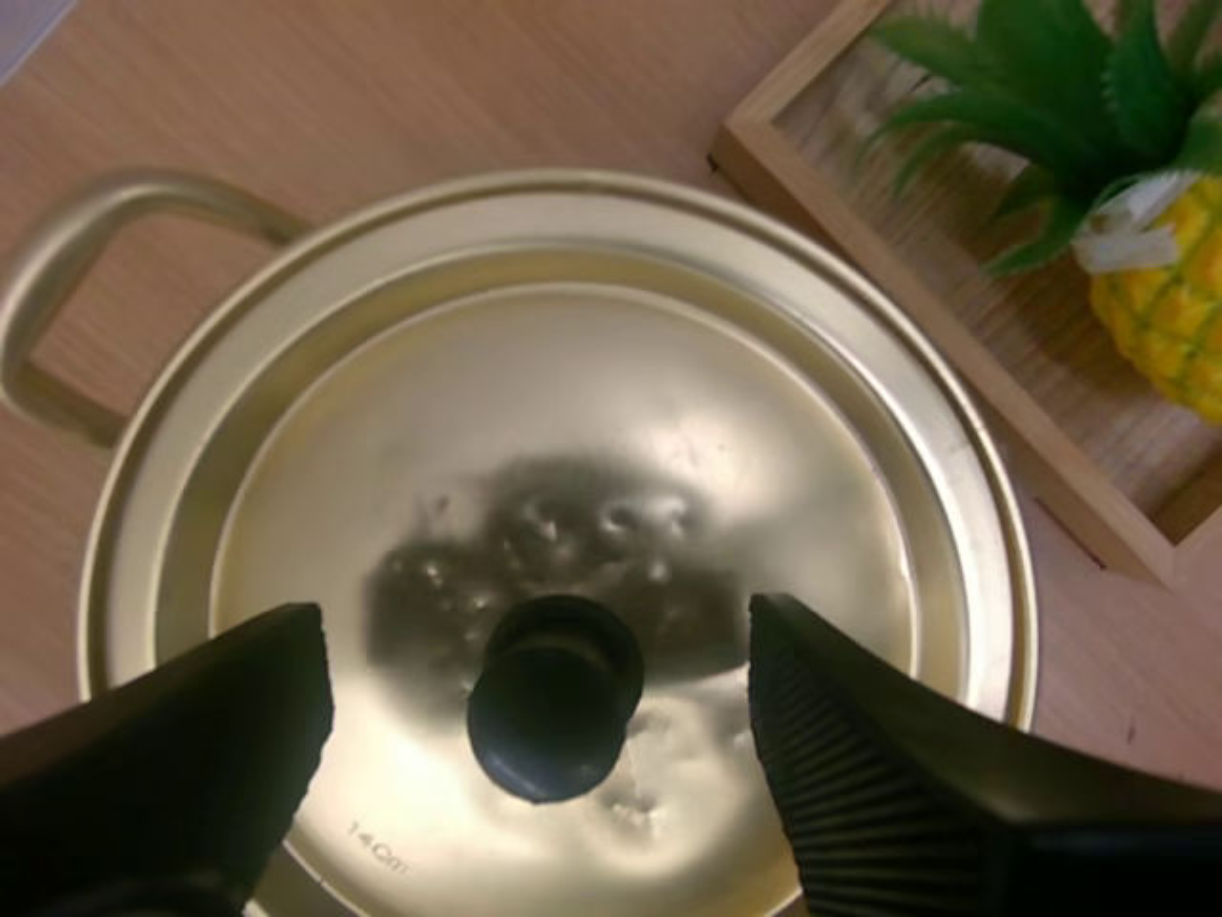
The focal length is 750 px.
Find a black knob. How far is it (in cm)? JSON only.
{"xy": [556, 698], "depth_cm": 10.6}
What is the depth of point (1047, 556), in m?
0.21
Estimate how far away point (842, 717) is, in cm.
8.0
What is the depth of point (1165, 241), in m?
0.15
